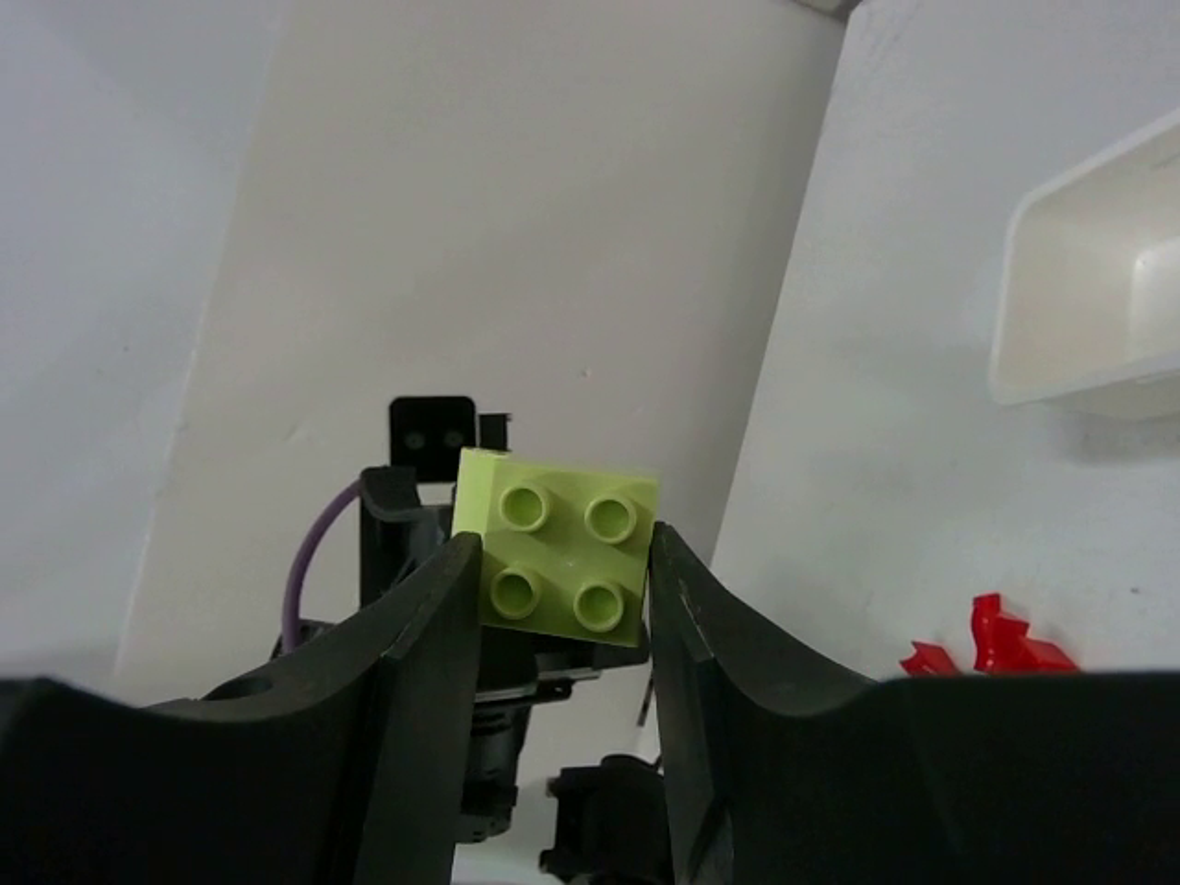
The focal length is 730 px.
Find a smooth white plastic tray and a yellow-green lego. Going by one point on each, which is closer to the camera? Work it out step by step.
Smooth white plastic tray: pixel (1088, 330), depth ≈ 31.4 cm
Yellow-green lego: pixel (566, 533), depth ≈ 13.4 cm
Comparison: 13.4 < 31.4
Closer to the camera: yellow-green lego
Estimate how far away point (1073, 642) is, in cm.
30.9
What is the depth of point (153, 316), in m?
0.717
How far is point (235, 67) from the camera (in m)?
0.713
